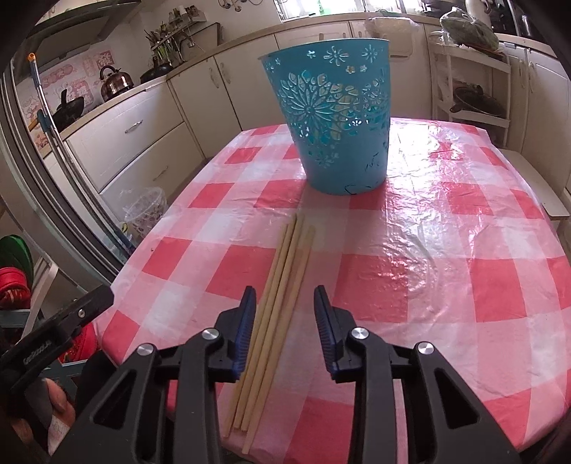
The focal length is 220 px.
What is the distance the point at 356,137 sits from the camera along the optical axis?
0.570 ft

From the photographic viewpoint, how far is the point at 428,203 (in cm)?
18.7

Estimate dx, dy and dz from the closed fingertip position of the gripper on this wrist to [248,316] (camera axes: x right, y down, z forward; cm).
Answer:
(-1.8, 0.0, -3.2)

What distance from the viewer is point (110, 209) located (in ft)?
2.64

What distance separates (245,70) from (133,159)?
770 mm

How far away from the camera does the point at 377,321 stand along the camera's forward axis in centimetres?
13.0

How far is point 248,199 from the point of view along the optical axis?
0.874ft

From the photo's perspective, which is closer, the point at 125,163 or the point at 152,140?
the point at 125,163

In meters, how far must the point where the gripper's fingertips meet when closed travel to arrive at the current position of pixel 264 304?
0.04

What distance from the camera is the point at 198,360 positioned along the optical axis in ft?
0.20

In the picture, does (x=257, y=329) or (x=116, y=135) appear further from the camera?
(x=116, y=135)

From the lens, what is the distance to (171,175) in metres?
1.18

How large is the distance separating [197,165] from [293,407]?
1564 mm

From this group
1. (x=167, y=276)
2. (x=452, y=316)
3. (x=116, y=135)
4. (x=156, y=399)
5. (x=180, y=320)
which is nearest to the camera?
(x=156, y=399)

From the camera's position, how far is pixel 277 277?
0.575 ft

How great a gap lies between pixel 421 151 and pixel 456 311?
0.783 feet

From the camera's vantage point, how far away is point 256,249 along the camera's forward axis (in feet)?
0.67

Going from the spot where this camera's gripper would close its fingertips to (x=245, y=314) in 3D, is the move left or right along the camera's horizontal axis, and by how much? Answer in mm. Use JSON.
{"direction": "left", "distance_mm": 20}

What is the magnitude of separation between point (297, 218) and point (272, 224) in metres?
0.03

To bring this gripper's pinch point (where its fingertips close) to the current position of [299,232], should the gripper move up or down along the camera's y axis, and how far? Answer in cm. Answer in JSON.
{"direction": "up", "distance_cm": 4.3}

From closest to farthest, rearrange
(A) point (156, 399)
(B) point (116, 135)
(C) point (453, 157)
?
1. (A) point (156, 399)
2. (C) point (453, 157)
3. (B) point (116, 135)

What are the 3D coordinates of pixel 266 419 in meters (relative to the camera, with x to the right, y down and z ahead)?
(-0.012, 0.109, 0.099)

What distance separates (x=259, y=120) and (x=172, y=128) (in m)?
0.56

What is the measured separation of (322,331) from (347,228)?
12.4 cm

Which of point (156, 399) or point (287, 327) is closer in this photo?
point (156, 399)

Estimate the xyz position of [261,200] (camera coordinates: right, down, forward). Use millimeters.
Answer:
(-29, -47, 259)

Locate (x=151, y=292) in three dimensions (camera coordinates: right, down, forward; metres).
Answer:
(-0.141, 0.056, 0.196)
